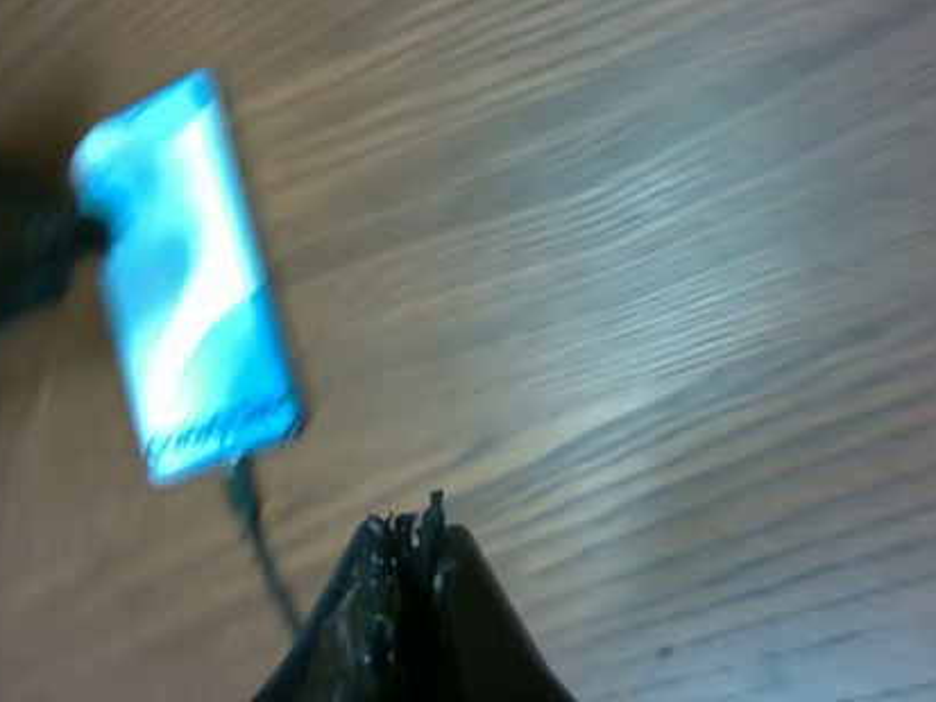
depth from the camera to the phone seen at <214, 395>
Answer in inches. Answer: I'd estimate 11.6 inches.
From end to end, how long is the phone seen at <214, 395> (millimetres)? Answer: Probably 159 millimetres.
